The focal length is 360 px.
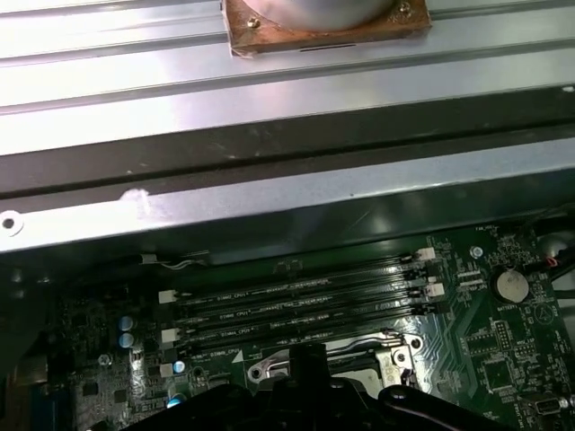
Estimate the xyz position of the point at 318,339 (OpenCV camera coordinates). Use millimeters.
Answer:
(19, 70, 208)

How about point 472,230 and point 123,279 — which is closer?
point 123,279

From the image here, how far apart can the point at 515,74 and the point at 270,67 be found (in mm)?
194

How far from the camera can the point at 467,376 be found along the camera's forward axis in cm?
20.8

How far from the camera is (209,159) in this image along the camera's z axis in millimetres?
69

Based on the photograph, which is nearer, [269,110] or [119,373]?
[119,373]

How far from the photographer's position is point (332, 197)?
70mm

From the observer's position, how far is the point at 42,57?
264mm

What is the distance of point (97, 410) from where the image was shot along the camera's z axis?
193 millimetres

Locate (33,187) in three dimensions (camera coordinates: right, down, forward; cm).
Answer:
(-4.7, -0.6, 6.6)

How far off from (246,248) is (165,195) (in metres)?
0.124

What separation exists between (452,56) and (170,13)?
227 millimetres

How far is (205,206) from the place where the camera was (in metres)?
0.068

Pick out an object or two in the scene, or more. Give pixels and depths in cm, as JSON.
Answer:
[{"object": "worktop", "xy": [270, 99], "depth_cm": 26.3}, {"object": "copper-edged block", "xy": [324, 36], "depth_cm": 27.2}]

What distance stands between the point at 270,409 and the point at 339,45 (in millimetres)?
267

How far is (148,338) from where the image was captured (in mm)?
203

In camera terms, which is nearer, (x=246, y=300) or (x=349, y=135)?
(x=349, y=135)

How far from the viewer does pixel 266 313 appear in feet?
0.686
